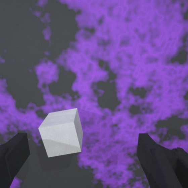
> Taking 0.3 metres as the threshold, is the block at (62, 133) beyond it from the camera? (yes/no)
No
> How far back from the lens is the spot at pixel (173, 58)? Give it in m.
0.127 metres
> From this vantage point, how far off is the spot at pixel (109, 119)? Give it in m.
0.143 metres
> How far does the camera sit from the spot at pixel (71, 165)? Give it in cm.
15.9 centimetres
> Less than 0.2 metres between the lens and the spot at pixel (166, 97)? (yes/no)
Yes
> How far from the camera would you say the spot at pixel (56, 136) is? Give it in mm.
113 millimetres
